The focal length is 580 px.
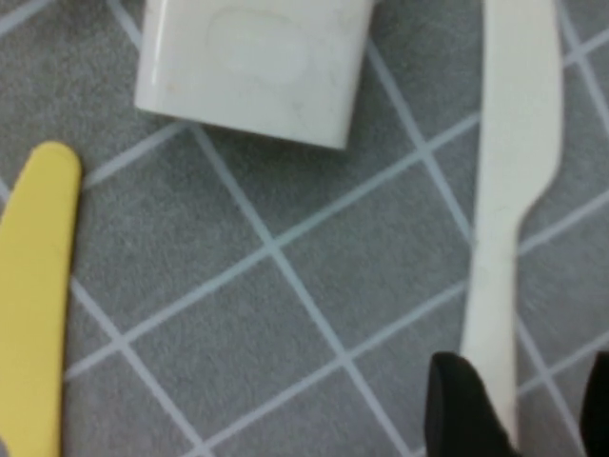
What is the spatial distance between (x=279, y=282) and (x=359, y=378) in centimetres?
3.7

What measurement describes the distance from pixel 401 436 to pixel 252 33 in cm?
11.8

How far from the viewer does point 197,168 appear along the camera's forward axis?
0.144m

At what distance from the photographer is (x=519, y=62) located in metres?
0.148

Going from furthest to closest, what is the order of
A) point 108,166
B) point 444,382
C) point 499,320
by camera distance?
point 499,320 > point 108,166 > point 444,382

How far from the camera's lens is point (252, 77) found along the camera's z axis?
4.50 inches

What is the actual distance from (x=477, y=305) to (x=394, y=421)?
4.1 centimetres

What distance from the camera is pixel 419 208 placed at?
0.506 ft

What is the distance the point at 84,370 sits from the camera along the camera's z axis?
0.500 ft

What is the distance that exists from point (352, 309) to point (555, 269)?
0.058 m

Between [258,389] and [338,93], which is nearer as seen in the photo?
[338,93]

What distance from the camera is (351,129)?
14.7 cm

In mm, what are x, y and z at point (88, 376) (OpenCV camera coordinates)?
(-56, 36, 153)

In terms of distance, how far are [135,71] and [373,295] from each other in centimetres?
8.3

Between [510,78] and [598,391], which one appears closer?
[598,391]

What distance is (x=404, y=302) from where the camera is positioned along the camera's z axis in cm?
15.9

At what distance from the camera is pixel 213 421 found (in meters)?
0.160

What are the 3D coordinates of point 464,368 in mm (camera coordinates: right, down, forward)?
(30, 24, 107)

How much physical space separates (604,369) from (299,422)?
0.083 meters

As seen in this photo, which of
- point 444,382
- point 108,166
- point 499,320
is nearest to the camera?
point 444,382

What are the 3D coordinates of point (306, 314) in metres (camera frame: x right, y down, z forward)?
(0.001, 0.020, 0.156)

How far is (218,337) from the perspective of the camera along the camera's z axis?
15.5 centimetres
